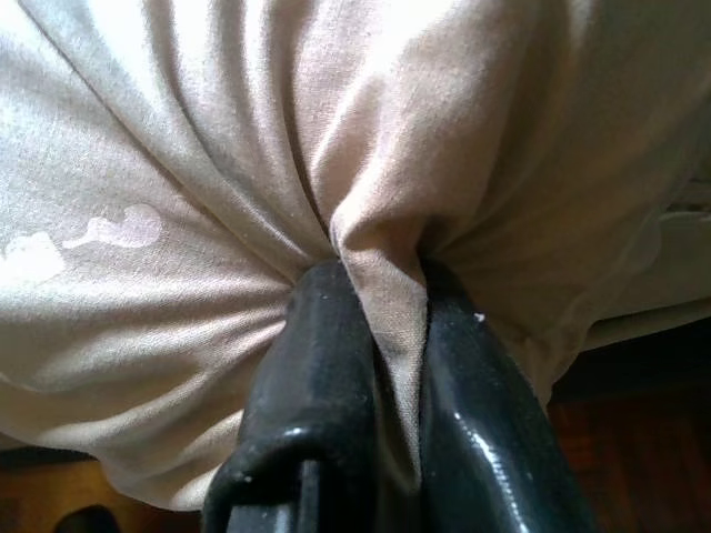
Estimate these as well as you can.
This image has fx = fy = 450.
<question>How far is the spot at pixel (226, 446) from where the picture was taken? In millimeters, please. Roughly is fine.</question>
<answer>107 millimetres</answer>
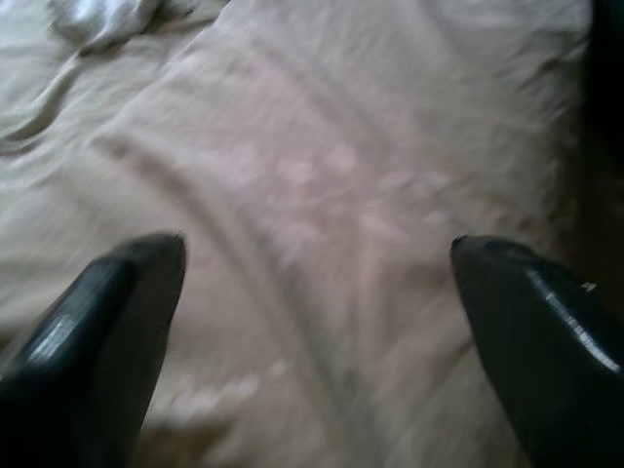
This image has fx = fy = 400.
<question>How far is the spot at pixel (229, 141) from where the picture was taken? In millimeters, please. Roughly is fine.</question>
<answer>273 millimetres</answer>
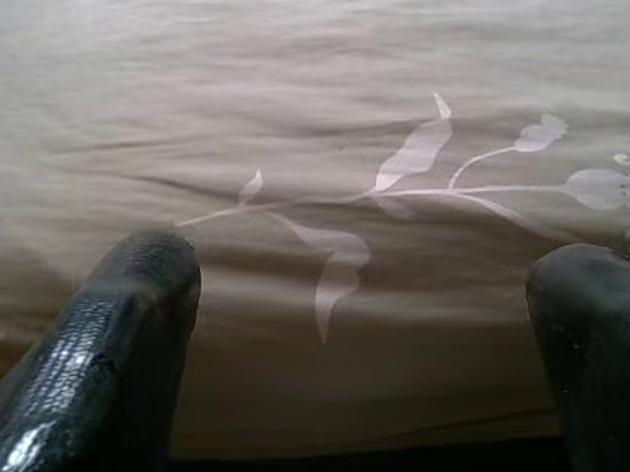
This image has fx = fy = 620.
<question>How far is the spot at pixel (209, 247) from where the picture was taken? In millimeters, please. Roughly is fine.</question>
<answer>293 millimetres</answer>
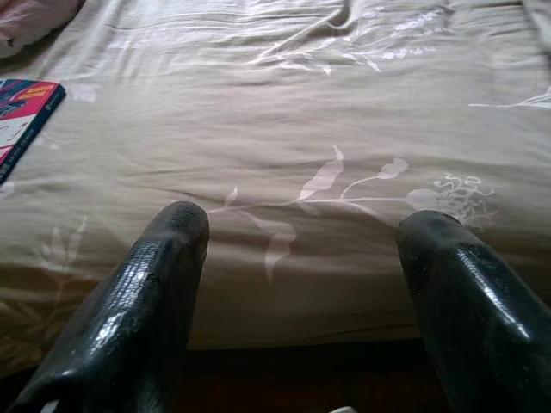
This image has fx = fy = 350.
<question>How far is the spot at pixel (399, 15) from where the picture was taken? In millimeters, please. Roughly is fine.</question>
<answer>456 millimetres</answer>
